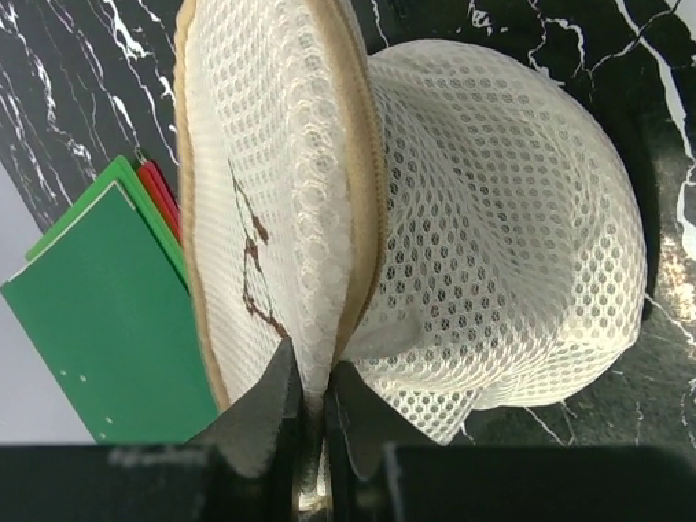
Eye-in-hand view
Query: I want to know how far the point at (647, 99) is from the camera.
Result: 173mm
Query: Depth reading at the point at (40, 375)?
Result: 647mm
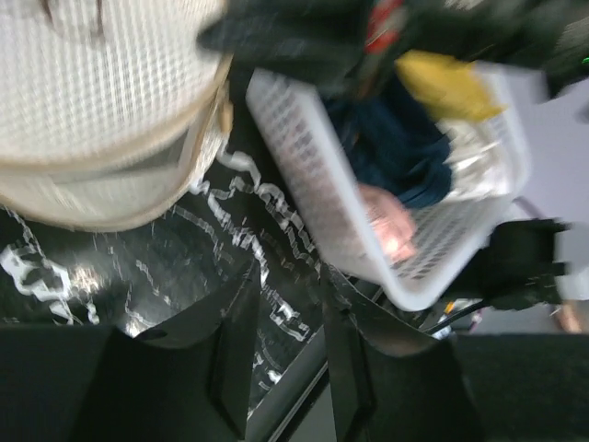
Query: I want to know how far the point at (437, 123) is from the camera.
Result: 370mm
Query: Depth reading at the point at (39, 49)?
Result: 146mm
